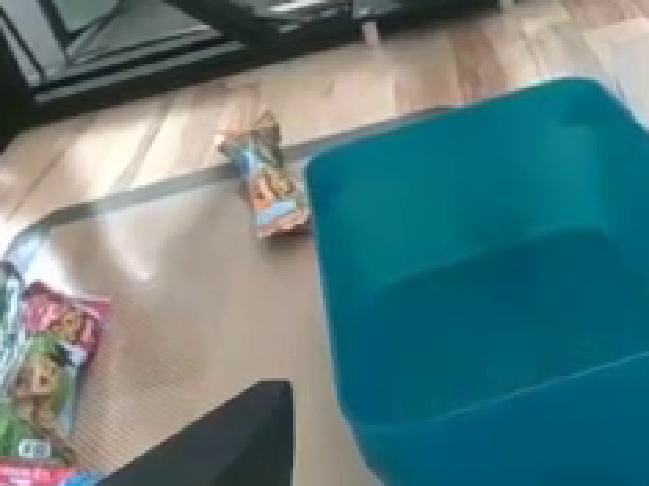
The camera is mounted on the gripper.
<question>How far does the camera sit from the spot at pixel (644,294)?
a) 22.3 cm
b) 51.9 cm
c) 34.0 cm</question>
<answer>c) 34.0 cm</answer>
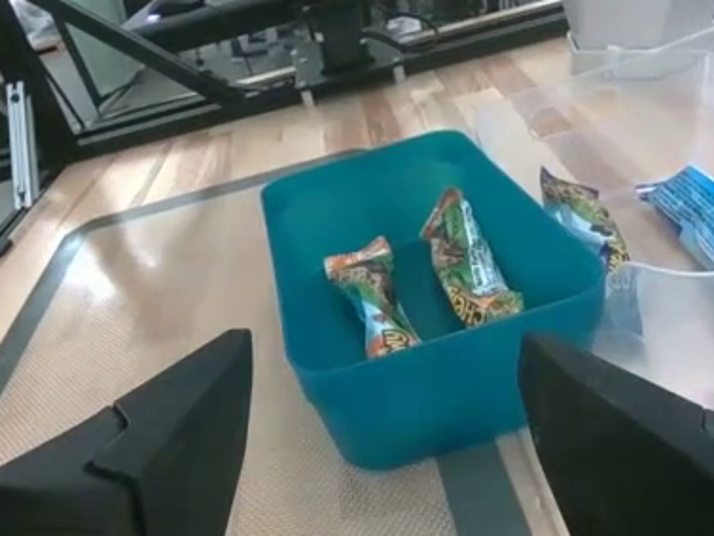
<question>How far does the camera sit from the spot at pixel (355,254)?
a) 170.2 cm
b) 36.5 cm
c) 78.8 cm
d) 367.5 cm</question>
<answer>b) 36.5 cm</answer>
